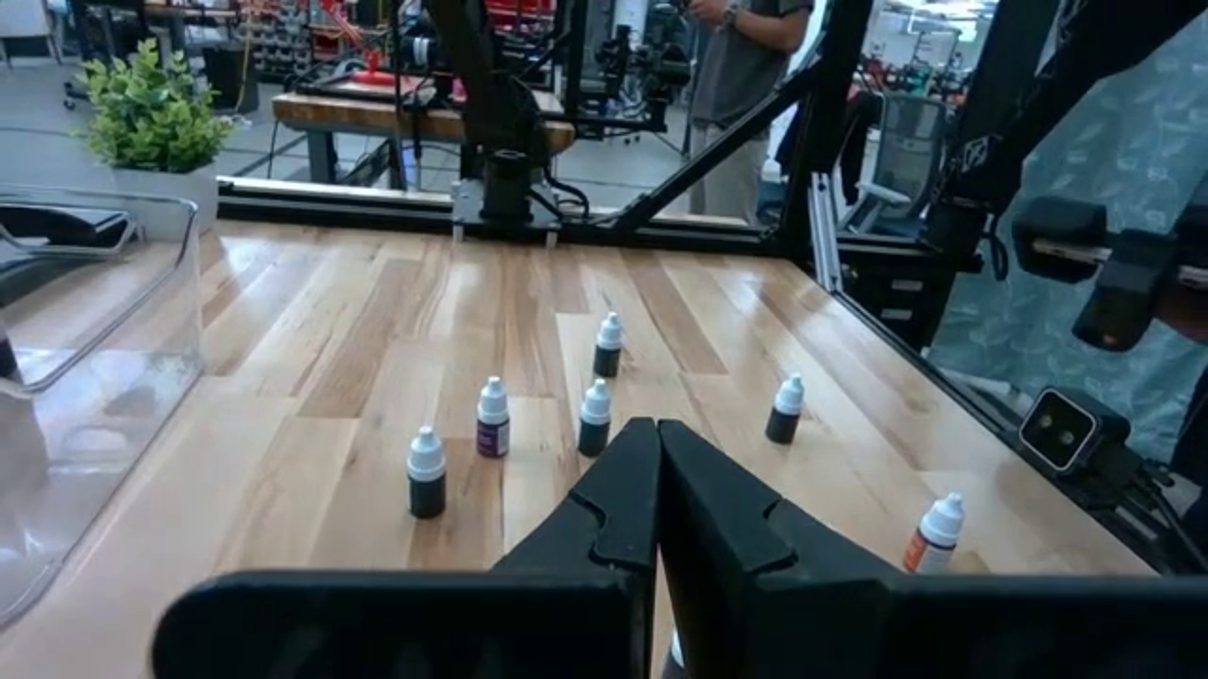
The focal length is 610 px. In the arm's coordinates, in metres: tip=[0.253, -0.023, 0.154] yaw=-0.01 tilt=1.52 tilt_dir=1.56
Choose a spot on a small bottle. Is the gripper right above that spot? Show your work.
Small bottle: at (493, 402)
Spot straight below the gripper: below the picture
Error right in the picture ≈ -0.067 m
Error up in the picture ≈ 0.216 m
Picture right, in the arm's axes = (cos(yaw), sin(yaw)) = (cos(-0.01), sin(-0.01)) = (1.000, -0.010)
Picture up, in the arm's axes = (-sin(yaw), cos(yaw)) = (0.010, 1.000)
Move = error right * picture right + error up * picture up = -0.067 * (1.000, -0.010) + 0.216 * (0.010, 1.000) = (-0.065, 0.217) m
New position = tip + move = (0.253, -0.023) + (-0.065, 0.217) = (0.188, 0.194) m
Length of the move = sqrt((-0.065)^2 + 0.217^2) = 0.227 m
Lined up (within 0.02 m)? 0.227 >= 0.02, so no
